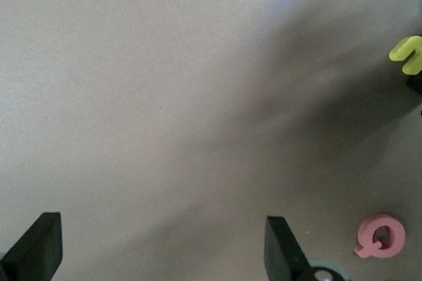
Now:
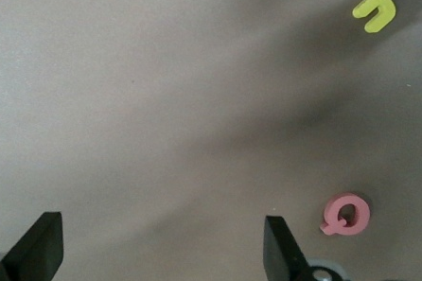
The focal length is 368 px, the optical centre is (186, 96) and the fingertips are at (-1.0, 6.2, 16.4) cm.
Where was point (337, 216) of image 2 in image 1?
[372, 238]
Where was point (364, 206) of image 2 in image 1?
[400, 228]
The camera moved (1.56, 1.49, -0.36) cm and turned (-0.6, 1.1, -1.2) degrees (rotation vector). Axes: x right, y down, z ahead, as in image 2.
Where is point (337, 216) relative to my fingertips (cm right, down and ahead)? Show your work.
Match in image 1: (372, 238)
Lens distortion: small
With the camera's turn undone = (372, 238) rotated by (0.6, -1.1, 1.2) degrees = (360, 236)
Disparity in x = 360 - 337 = 23 px
Pixels from centre = 360 - 186 = 174 px
Depth = (focal length * move right - pixels from centre * move ahead) / disparity = (368 * 1.56 - 174 * (-0.36)) / 23 = (574.08 - (-62.64)) / 23 = 636.72 / 23 = 27.7 cm
Right of the camera = (x - centre x) * depth / focal length = (337 - 186) * 27.7 / 368 = 11.4 cm
Down from the camera = (y - centre y) * depth / focal length = (216 - 96) * 27.7 / 368 = 9.0 cm
Offset = (right, down, depth) - fingertips = (11.4, 9.0, 27.7) - (-1.0, 6.2, 16.4) = (12.4, 2.8, 11.3) cm
Would closing now pinch that exact spot? no
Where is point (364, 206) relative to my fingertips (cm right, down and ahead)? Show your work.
Match in image 1: (400, 228)
Lens distortion: small
With the camera's turn undone = (400, 228) rotated by (0.6, -1.1, 1.2) degrees = (387, 227)
Disparity in x = 387 - 364 = 23 px
Pixels from centre = 387 - 186 = 201 px
Depth = (focal length * move right - pixels from centre * move ahead) / disparity = (368 * 1.56 - 201 * (-0.36)) / 23 = (574.08 - (-72.36)) / 23 = 646.44 / 23 = 28.1 cm
Right of the camera = (x - centre x) * depth / focal length = (364 - 186) * 28.1 / 368 = 13.6 cm
Down from the camera = (y - centre y) * depth / focal length = (206 - 96) * 28.1 / 368 = 8.4 cm
Offset = (right, down, depth) - fingertips = (13.6, 8.4, 28.1) - (-1.0, 6.2, 16.4) = (14.6, 2.2, 11.7) cm
Would closing now pinch that exact spot? no
